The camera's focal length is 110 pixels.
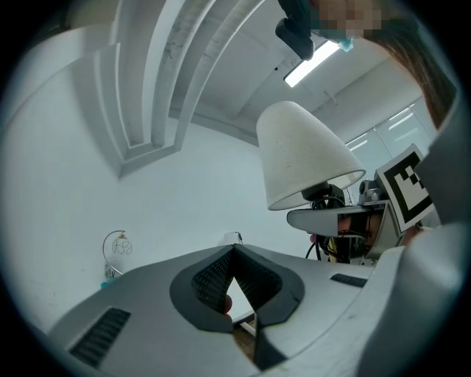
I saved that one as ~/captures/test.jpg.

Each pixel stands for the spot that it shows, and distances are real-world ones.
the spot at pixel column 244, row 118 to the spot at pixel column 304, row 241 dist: 9.5 feet
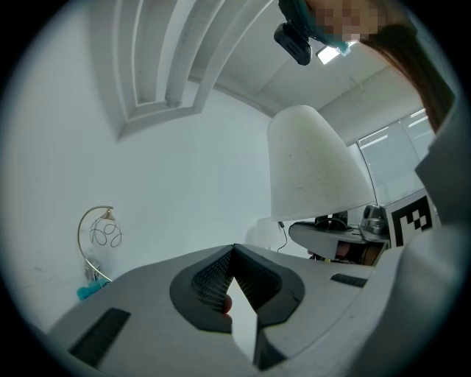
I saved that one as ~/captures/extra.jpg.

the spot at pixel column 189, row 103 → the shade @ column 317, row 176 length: 3.7 feet
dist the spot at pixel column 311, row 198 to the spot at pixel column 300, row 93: 9.0 feet
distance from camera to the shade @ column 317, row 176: 0.3 feet
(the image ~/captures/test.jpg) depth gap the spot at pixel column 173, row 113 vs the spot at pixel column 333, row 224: 3.8 feet
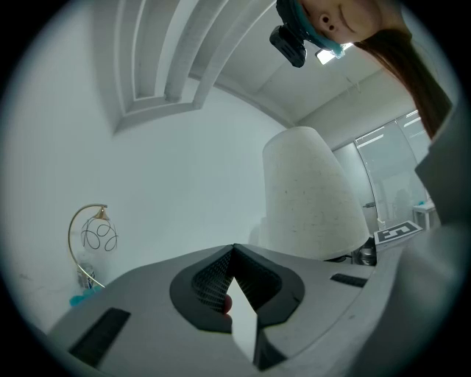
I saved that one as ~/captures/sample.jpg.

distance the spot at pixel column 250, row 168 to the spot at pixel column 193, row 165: 1.5 feet
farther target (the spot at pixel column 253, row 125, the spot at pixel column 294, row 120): the spot at pixel column 294, row 120
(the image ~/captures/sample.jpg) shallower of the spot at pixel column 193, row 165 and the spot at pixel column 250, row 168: the spot at pixel column 193, row 165
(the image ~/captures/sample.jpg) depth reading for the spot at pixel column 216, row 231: 2.1 feet
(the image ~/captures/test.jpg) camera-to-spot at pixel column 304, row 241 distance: 6.3 feet
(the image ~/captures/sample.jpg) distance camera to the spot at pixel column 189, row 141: 2.2 feet
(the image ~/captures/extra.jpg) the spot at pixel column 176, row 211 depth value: 1.9 feet
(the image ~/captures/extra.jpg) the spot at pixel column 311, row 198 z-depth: 0.3 feet
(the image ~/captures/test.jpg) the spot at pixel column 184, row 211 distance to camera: 3.2 feet
